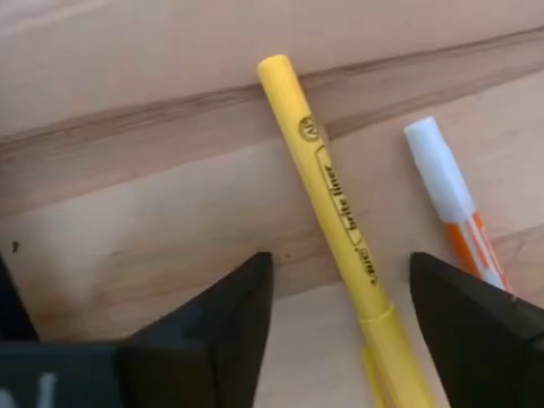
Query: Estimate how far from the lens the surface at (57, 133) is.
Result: 10.4 centimetres
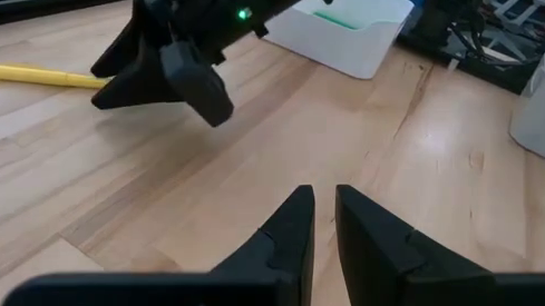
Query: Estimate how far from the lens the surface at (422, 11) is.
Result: 55.4 centimetres
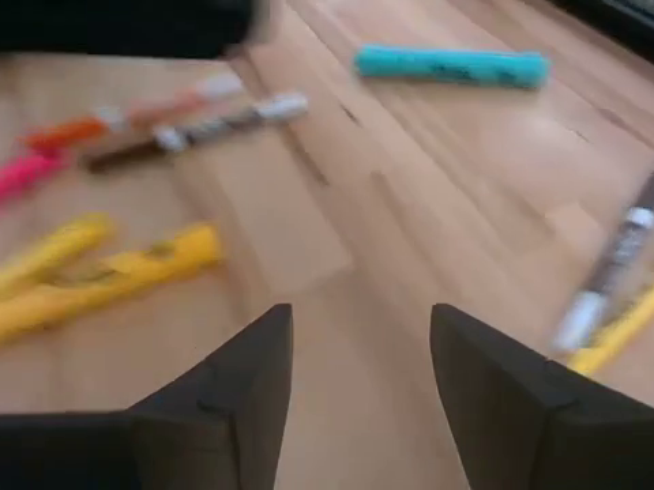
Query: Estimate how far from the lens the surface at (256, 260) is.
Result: 21.3 centimetres
